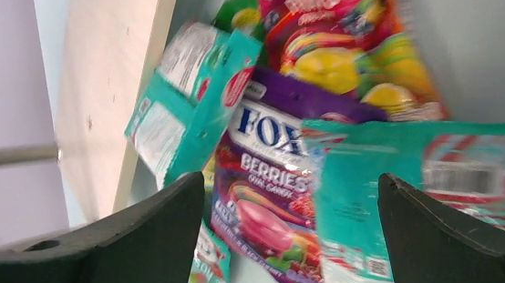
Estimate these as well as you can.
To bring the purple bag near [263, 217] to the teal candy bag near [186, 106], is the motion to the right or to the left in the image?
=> left
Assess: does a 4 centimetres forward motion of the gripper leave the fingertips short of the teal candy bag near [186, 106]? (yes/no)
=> yes
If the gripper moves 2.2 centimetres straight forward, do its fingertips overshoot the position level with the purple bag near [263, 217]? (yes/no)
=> no
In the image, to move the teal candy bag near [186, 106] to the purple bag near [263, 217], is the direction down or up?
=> down
